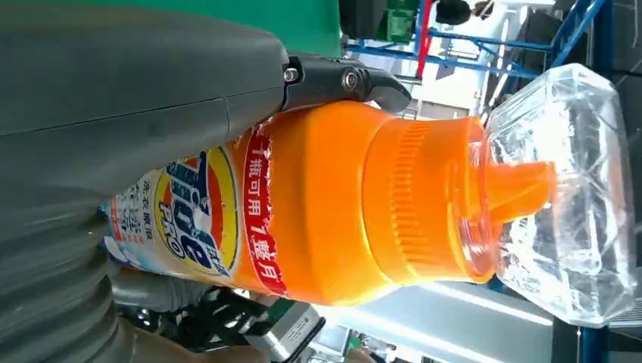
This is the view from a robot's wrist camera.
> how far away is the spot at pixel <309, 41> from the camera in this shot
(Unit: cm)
It's roughly 73.7 centimeters from the lens.
